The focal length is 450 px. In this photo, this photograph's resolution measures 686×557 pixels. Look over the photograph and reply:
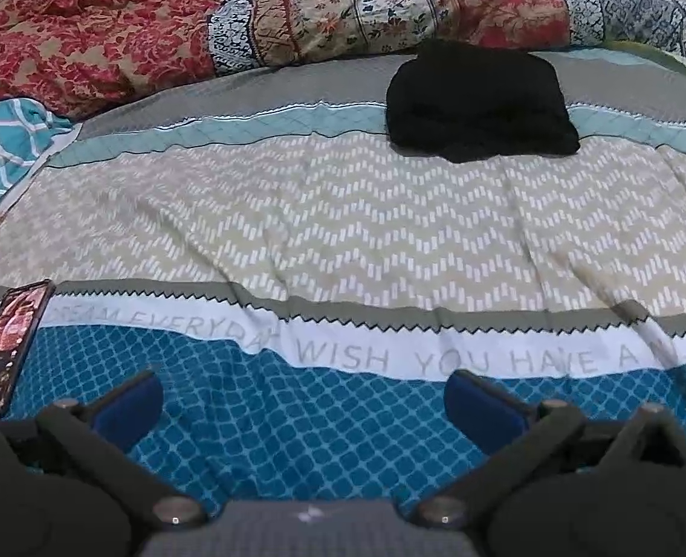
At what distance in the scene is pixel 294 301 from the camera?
344 mm

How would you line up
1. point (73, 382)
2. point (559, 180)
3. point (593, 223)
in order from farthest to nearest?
point (559, 180), point (593, 223), point (73, 382)

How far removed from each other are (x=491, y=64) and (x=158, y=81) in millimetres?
568

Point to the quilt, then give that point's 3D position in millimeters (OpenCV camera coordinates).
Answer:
[298,5], at (-70, -474, 678)

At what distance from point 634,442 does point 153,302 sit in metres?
0.355

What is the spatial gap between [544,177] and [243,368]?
1.159 ft

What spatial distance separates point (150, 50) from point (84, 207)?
0.389m

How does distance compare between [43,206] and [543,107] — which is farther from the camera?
[43,206]

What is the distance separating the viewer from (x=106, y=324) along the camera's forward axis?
0.336 m

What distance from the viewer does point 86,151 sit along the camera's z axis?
0.625 metres

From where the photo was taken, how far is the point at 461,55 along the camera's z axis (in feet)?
1.786

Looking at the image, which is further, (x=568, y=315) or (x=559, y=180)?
(x=559, y=180)

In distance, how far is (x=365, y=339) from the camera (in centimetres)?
31.7

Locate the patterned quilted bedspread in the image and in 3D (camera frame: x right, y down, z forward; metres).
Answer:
(328, 217), at (-0.013, -0.056, 0.418)

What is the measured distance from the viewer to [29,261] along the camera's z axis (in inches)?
17.07

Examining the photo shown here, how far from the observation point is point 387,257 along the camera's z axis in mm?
374

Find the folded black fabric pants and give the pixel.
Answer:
(478, 107)

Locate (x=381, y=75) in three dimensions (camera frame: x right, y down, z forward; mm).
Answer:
(64, -316, 653)

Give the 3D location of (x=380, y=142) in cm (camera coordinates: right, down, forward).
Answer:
(4.5, -16.0, 51.3)

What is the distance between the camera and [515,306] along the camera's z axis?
1.048 feet
